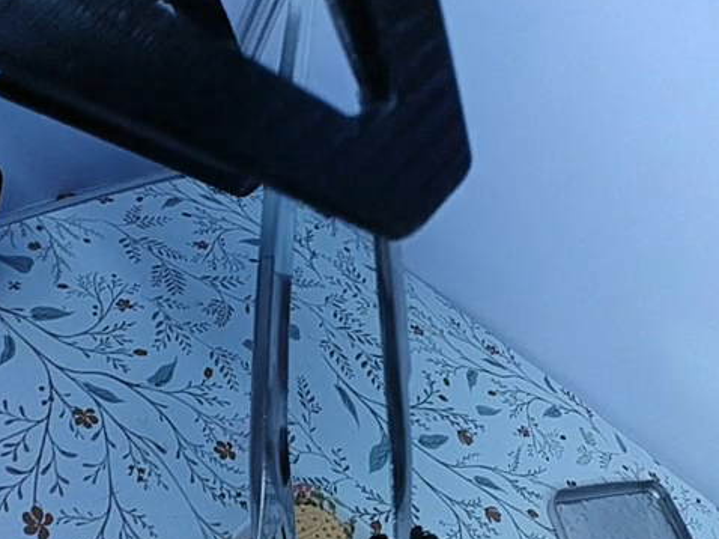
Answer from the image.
The range from the camera to the surface at 649,250 is 45.8 cm.
Of the surface at 146,506 and the surface at 674,21, the one farther from the camera is the surface at 674,21.
The depth at the surface at 122,216 is 43.9 cm.
From the camera's viewpoint, the closer of the surface at 62,319 and the surface at 247,35 is the surface at 62,319.
